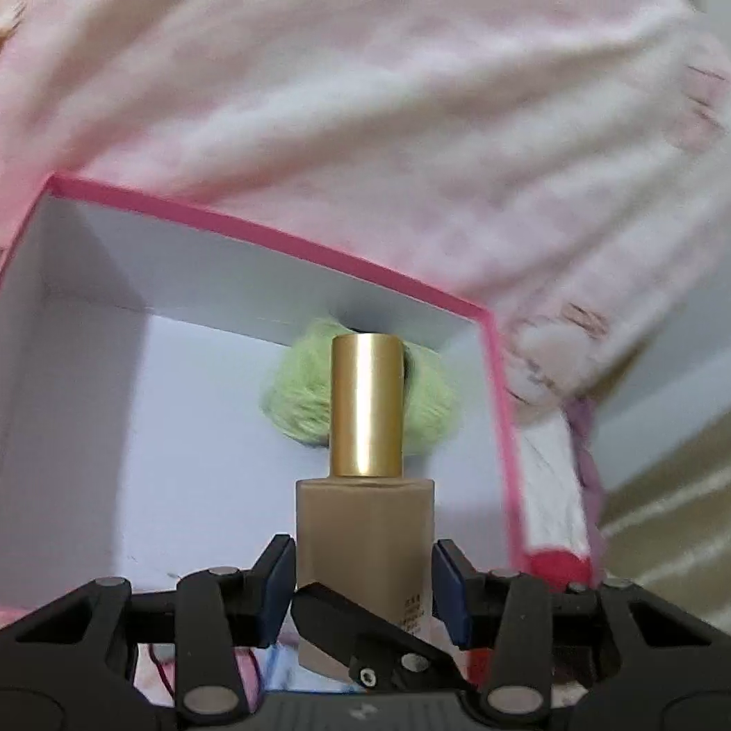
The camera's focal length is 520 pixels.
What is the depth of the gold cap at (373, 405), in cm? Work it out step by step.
Real span ≈ 2.3 cm
Opposite edges: (331, 404), (403, 406)
Span in the image = √((403 − 331)² + (406 − 404)²) = 72 px
Distance = focal length × real span ÷ span in the image = 520 × 2.3 ÷ 72 = 16.6 cm
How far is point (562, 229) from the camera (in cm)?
30.5
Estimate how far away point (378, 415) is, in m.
0.165
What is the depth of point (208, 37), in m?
0.190
